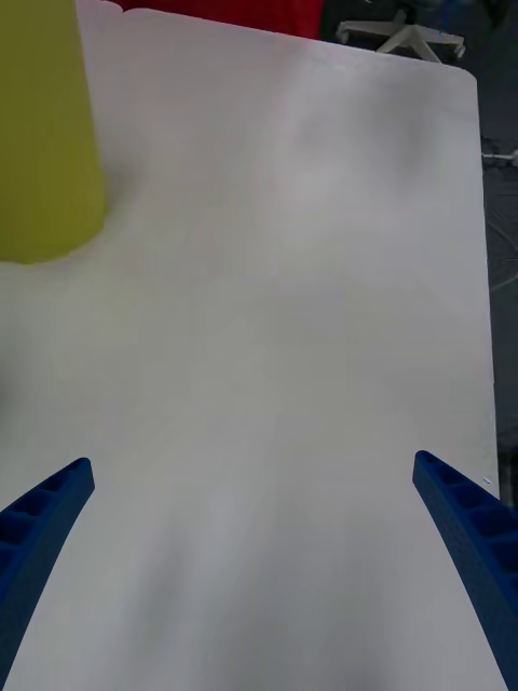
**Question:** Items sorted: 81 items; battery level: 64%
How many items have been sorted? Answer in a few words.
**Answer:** 81 items

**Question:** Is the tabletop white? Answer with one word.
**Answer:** Yes

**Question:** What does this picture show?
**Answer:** A blue two-fingered gripper is over a white tabletop, with part of a yellow-green object at the upper left.

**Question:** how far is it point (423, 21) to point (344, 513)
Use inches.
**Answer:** 103.7

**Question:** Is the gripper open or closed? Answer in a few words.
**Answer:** It is open.

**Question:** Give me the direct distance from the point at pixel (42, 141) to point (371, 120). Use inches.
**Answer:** 17.9

